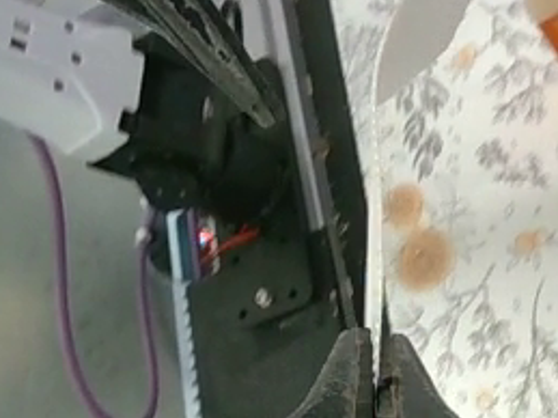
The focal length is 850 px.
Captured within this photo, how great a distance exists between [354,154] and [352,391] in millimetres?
469

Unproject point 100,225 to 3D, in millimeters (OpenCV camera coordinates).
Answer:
(-138, 14, 688)

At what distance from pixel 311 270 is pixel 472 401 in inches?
5.52

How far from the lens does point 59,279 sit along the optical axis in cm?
69.5

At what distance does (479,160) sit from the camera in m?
0.513

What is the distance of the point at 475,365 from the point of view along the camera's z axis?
0.471 metres

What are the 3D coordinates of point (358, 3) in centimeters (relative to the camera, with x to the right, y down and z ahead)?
(5.9, -14.8, 61.5)

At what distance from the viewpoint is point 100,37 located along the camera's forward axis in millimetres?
470

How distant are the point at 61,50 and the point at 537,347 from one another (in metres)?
0.298

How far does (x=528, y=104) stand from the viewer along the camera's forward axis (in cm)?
50.6

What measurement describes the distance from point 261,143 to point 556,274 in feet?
0.701

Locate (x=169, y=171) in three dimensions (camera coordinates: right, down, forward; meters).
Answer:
(-0.061, -0.021, 0.497)

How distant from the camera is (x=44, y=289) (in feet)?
2.300

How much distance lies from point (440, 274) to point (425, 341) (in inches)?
1.64

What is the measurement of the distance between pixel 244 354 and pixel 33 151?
31.4 centimetres

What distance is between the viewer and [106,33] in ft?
1.550

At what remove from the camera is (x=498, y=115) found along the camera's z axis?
1.696 ft

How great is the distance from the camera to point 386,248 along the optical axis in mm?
531
